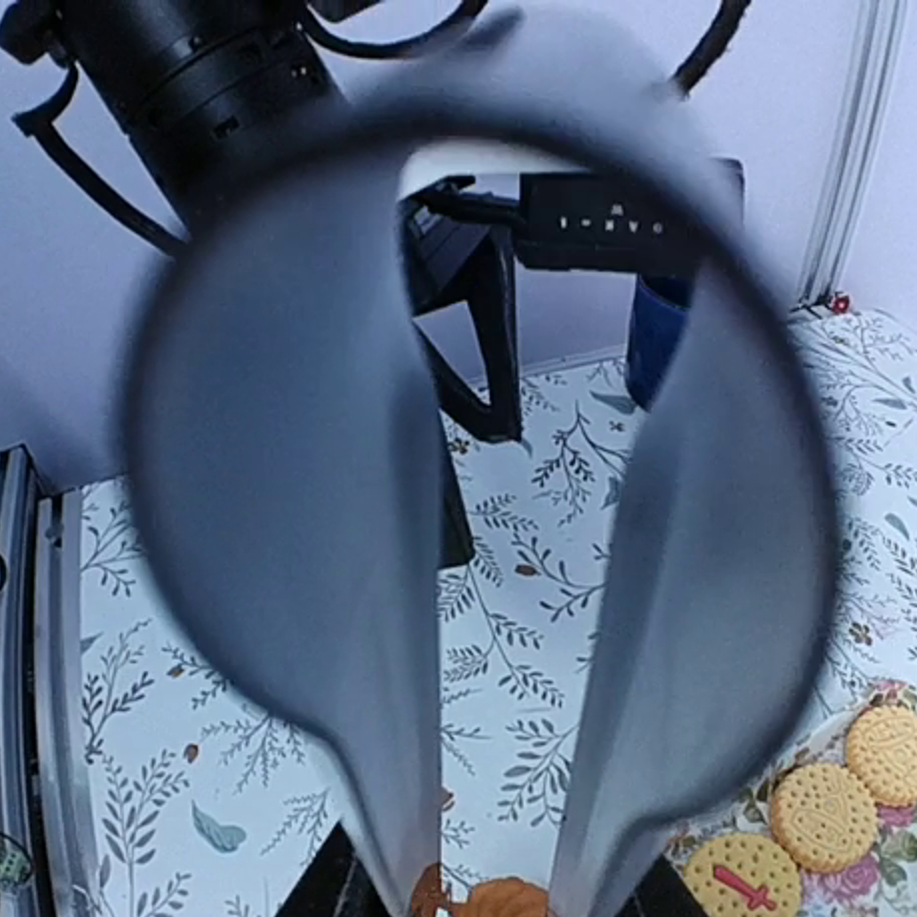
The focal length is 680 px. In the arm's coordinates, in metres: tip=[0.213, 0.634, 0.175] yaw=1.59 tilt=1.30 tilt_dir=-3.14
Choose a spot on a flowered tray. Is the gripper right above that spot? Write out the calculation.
Flowered tray: at (872, 910)
Spot straight below the gripper: below the picture
Error right in the picture ≈ 0.157 m
Error up in the picture ≈ 0.002 m
Picture right, in the arm's axes = (cos(yaw), sin(yaw)) = (cos(1.59), sin(1.59)) = (-0.019, 1.000)
Picture up, in the arm's axes = (-sin(yaw), cos(yaw)) = (-1.000, -0.019)
Move = error right × picture right + error up × picture up = 0.157 × (-0.019, 1.000) + 0.002 × (-1.000, -0.019) = (-0.005, 0.157) m
Target = tip + move = (0.213, 0.634) + (-0.005, 0.157) = (0.208, 0.791) m
Distance to move = √((-0.005)² + 0.157²) = 0.157 m
Lined up (within 0.02 m)? 0.157 ≥ 0.02, so no
